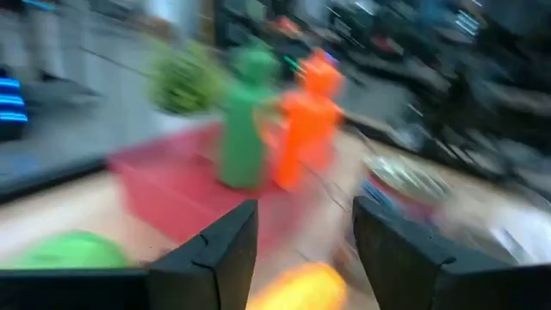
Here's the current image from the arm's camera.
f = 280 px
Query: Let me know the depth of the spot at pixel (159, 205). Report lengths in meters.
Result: 0.282 meters
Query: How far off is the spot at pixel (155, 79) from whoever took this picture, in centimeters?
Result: 40.0 centimeters
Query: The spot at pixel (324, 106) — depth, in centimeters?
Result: 36.8 centimeters
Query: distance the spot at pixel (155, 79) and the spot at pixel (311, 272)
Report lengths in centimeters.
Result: 33.8 centimeters
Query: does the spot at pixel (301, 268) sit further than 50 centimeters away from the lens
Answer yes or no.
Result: No
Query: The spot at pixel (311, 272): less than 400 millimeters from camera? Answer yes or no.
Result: Yes
